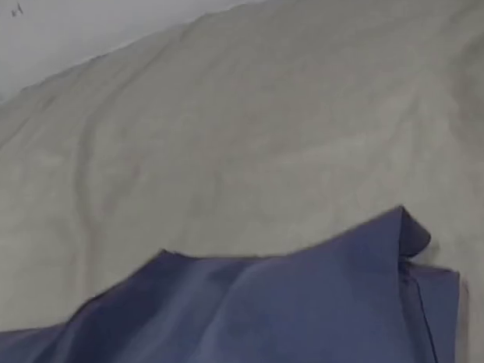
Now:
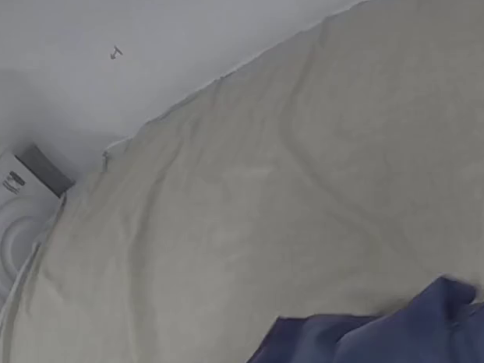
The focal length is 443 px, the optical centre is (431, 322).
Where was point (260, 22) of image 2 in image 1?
[150, 7]
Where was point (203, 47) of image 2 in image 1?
[94, 21]
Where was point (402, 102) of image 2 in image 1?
[186, 106]
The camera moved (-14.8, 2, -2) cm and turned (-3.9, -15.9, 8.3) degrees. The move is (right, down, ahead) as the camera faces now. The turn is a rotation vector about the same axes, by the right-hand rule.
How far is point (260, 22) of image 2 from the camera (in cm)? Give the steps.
In image 1: (150, 7)
Lens distortion: too large to triangulate
Depth by eye ≈ 96.8 cm
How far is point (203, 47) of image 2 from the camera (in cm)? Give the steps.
In image 1: (94, 21)
Lens distortion: too large to triangulate
Depth by eye ≈ 100.8 cm
